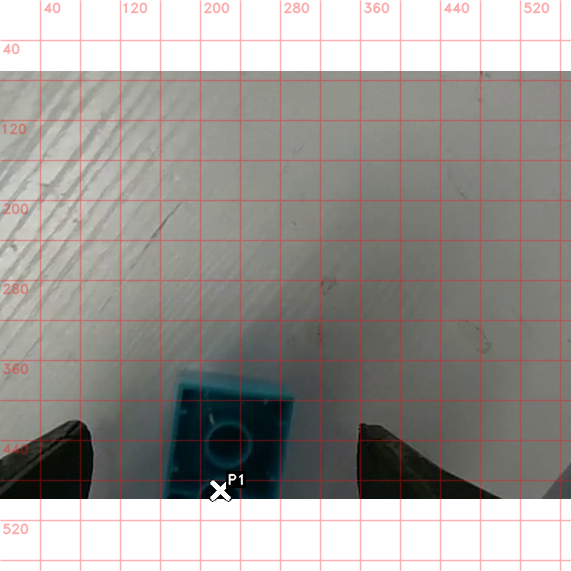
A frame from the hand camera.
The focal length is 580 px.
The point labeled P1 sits 20 mm from the gripper's fingertips.
